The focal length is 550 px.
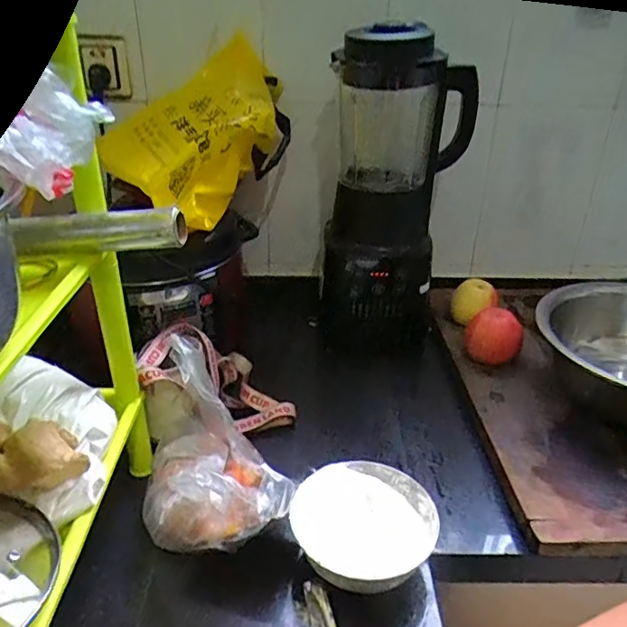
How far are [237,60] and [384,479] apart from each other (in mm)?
654

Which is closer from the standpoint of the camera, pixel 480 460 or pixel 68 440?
pixel 68 440

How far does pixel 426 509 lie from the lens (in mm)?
572

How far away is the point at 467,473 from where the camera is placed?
0.682 m

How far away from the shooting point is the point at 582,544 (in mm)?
572

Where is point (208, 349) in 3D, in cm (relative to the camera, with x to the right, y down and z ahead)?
(-14.2, 4.8, 73.8)

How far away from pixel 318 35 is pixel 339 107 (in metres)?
0.107

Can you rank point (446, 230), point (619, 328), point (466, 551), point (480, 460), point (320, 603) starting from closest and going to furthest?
point (320, 603) < point (466, 551) < point (480, 460) < point (619, 328) < point (446, 230)

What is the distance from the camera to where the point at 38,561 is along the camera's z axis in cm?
46.0

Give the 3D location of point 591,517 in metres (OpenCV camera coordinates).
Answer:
(0.304, 0.223, 0.597)

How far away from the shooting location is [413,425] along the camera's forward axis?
75.0 cm

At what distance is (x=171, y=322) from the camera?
73.7 cm

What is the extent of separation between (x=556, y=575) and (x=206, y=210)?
1.967 feet

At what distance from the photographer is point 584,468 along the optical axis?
677 millimetres

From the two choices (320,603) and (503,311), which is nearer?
(320,603)

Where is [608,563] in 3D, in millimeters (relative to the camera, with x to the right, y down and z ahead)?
(315, 267, 583)

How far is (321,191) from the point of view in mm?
1016

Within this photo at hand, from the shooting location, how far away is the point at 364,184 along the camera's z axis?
0.842 metres

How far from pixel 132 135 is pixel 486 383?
2.122 ft

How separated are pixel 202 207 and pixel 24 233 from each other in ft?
0.850

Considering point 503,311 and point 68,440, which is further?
point 503,311

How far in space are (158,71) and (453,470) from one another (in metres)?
0.788

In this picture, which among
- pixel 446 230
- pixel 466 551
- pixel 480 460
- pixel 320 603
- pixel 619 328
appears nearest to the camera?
pixel 320 603
